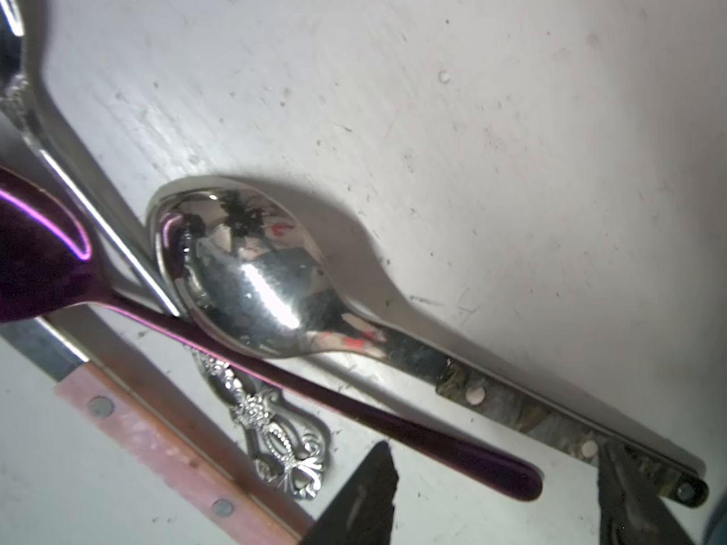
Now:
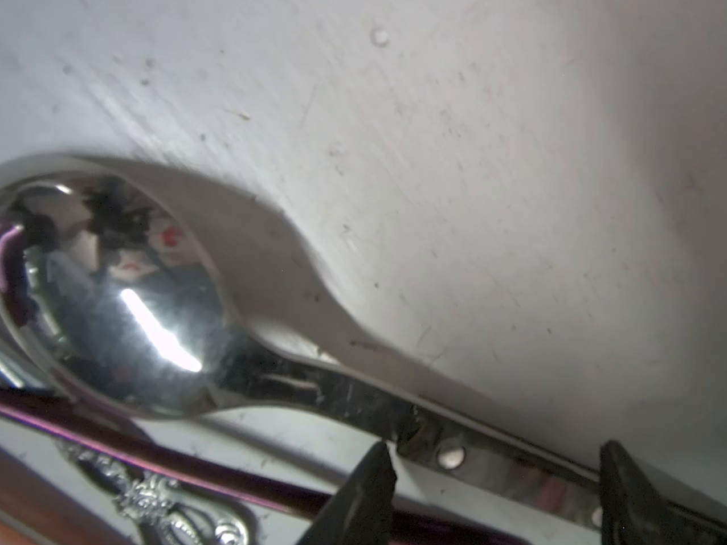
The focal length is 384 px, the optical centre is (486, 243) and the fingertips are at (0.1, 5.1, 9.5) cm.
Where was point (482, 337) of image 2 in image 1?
[507, 297]
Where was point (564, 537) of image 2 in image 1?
[565, 467]
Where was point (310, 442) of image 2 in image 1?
[375, 374]
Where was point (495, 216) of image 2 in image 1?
[520, 206]
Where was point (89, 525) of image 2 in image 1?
[209, 430]
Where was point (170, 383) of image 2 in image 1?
[274, 332]
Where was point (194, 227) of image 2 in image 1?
[303, 221]
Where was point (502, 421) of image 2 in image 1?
[518, 366]
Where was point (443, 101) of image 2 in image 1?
[486, 122]
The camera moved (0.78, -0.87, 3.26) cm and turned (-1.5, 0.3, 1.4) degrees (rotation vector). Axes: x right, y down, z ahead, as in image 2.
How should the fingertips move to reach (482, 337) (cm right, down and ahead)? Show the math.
In image 1: (507, 297)
Lens distortion: small
With the camera's turn undone = (507, 297) rotated by (1.5, -0.3, -1.4) degrees = (506, 286)
Shift in y = 286 - 337 = -51 px
Pixels from centre = 286 - 243 = 43 px
Depth = (focal length * move down - pixels from centre * move ahead) / shift = (384 * (-0.87) - 43 * 3.26) / (-51) = (-334.08 - 140.18) / (-51) = -474.26 / (-51) = 9.3 cm
Right of the camera ~ -0.1 cm
Down from the camera ~ 2.1 cm
Offset = (right, down, depth) - fingertips = (-0.1, 2.1, 9.3) - (0.1, 5.1, 9.5) = (-0.2, -3.0, -0.2) cm
If I closed now, would that point be between the fingertips? no
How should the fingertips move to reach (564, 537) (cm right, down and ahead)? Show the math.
In image 1: (565, 467)
Lens distortion: small
With the camera's turn undone = (565, 467) rotated by (1.5, -0.3, -1.4) degrees = (567, 452)
Shift in y = 452 - 537 = -85 px
Pixels from centre = 452 - 243 = 209 px
Depth = (focal length * move down - pixels from centre * move ahead) / shift = (384 * (-0.87) - 209 * 3.26) / (-85) = (-334.08 - 681.34) / (-85) = -1015.42 / (-85) = 11.9 cm
Right of the camera ~ 2.4 cm
Down from the camera ~ 8.5 cm
Offset = (right, down, depth) - fingertips = (2.4, 8.5, 11.9) - (0.1, 5.1, 9.5) = (2.3, 3.4, 2.4) cm
If I closed now, would that point be between the fingertips? no
